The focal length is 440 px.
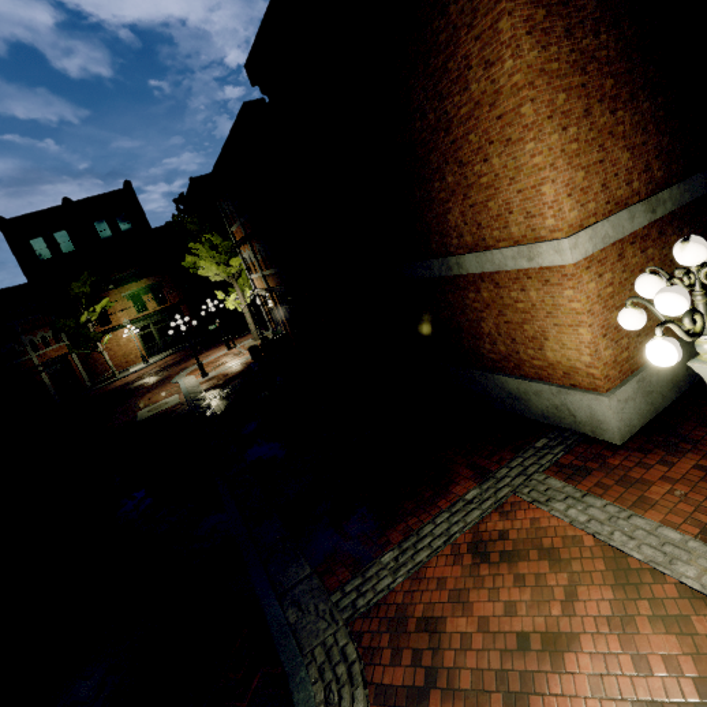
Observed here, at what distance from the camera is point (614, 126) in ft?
21.6

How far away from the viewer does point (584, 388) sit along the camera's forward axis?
291 inches

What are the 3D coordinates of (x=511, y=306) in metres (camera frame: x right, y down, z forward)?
(2.95, -0.91, 8.03)

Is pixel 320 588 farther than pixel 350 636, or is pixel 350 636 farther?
pixel 320 588

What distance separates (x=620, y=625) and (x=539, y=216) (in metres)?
5.30

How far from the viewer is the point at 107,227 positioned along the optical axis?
38.8 metres

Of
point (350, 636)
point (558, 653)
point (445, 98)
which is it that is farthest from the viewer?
point (445, 98)

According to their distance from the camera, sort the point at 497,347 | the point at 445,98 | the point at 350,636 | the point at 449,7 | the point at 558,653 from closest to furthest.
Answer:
the point at 558,653 → the point at 350,636 → the point at 449,7 → the point at 445,98 → the point at 497,347

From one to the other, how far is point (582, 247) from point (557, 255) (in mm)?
354

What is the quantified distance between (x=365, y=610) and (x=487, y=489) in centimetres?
269

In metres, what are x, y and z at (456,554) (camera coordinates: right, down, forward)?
(1.47, 2.82, 6.38)

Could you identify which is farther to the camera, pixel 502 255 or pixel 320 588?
pixel 502 255

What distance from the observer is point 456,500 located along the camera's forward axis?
24.3 feet

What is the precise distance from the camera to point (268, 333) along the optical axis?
30478 mm

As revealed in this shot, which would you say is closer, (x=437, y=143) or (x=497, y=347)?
(x=437, y=143)

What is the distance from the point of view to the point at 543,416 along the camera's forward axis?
849 cm

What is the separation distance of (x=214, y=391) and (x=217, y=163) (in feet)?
34.6

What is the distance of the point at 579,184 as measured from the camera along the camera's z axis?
6382 mm

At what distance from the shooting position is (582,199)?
21.1 ft

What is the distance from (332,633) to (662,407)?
6472 mm

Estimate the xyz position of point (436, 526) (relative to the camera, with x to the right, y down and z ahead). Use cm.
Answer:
(130, 267, 703)

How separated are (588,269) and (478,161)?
8.30ft

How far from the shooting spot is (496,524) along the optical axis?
260 inches
